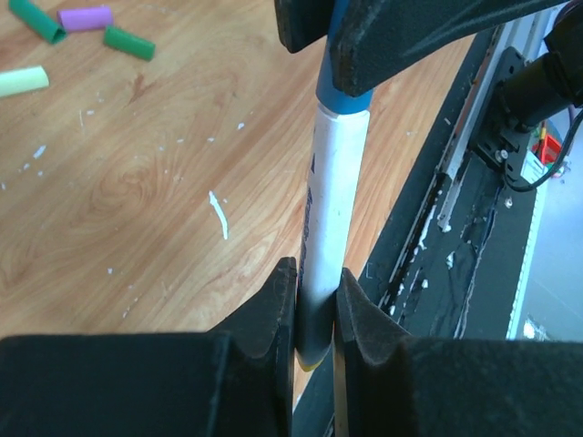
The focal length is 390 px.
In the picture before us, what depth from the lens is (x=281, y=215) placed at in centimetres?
28.3

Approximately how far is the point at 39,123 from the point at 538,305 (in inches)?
17.04

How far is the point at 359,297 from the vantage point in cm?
10.4

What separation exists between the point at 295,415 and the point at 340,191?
201 millimetres

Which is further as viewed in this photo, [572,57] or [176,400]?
[572,57]

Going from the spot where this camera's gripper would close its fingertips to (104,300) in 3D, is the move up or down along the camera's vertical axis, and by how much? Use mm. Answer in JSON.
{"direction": "down", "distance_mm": 25}

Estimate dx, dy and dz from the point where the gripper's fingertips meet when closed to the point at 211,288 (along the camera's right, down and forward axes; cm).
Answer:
(-5.9, 2.3, 9.8)

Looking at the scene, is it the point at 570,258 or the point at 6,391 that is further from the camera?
the point at 570,258

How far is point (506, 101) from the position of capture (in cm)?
42.2

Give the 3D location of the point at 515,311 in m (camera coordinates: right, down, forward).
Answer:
(0.208, 0.087, 0.350)

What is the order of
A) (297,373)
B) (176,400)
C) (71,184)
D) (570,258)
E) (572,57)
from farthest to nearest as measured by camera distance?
(570,258) → (572,57) → (297,373) → (71,184) → (176,400)

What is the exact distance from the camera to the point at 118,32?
0.865 feet

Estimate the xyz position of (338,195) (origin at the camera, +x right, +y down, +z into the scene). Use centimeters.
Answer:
(1.1, -0.6, 9.3)

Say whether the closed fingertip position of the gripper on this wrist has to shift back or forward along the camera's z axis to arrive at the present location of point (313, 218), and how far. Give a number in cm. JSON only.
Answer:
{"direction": "back", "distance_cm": 5.0}

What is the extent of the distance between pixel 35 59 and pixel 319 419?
0.28 metres

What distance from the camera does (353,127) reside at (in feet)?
0.28

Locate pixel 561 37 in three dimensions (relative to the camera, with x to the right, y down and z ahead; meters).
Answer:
(0.253, -0.170, 0.350)

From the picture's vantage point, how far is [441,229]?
0.34 m

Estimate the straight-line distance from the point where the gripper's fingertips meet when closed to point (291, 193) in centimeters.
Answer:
14.8

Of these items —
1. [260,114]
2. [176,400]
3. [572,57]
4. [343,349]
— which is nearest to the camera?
[176,400]

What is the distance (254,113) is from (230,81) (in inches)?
1.17

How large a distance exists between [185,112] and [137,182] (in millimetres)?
62

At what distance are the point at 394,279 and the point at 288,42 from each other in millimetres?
260

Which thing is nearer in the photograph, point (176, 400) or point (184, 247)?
point (176, 400)

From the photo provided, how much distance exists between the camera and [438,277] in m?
0.33

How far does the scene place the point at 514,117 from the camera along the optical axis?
422mm

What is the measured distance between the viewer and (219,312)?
245mm
